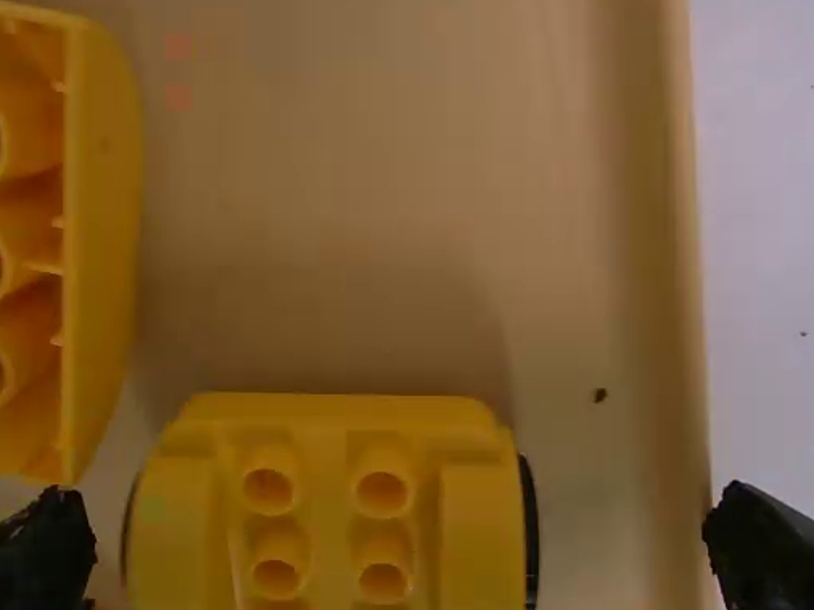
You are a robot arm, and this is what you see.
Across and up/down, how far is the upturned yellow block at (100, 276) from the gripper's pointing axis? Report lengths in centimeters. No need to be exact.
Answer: left: 4 cm, up: 4 cm
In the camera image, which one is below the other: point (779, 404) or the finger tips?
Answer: the finger tips
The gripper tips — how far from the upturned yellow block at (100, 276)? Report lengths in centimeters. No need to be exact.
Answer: around 5 cm
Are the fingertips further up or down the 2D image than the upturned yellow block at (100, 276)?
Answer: down
